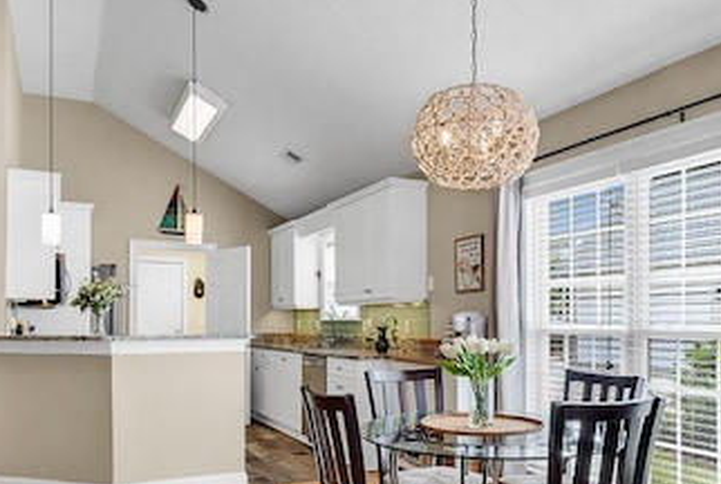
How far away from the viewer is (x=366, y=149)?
225 inches

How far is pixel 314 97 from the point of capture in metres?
5.36

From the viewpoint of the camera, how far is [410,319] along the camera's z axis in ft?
19.2

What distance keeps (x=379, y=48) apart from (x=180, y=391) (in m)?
2.60

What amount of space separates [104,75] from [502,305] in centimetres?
466

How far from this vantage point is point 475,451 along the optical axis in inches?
84.2

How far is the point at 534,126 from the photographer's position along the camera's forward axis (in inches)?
107

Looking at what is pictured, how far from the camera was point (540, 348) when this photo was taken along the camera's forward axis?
13.6 ft

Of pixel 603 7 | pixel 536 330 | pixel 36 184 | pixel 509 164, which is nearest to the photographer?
pixel 509 164

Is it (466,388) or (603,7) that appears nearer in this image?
(603,7)

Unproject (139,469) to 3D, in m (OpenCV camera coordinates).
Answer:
(-1.43, 1.49, 4.17)

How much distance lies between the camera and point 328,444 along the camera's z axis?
2.28 metres

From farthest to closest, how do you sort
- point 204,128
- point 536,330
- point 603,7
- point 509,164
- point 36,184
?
1. point 204,128
2. point 36,184
3. point 536,330
4. point 603,7
5. point 509,164

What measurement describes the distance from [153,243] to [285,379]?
2.30 metres

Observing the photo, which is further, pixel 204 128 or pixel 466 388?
pixel 204 128

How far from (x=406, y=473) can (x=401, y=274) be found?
105 inches

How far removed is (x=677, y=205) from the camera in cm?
334

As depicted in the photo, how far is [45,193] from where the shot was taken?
5.02 m

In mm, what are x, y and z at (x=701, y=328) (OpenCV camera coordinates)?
(1676, 429, 3137)

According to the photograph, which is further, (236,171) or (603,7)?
(236,171)

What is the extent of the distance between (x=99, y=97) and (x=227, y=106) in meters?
1.94

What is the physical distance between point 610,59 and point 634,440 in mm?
2241

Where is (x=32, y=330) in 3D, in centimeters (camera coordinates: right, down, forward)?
(-270, 75, 546)
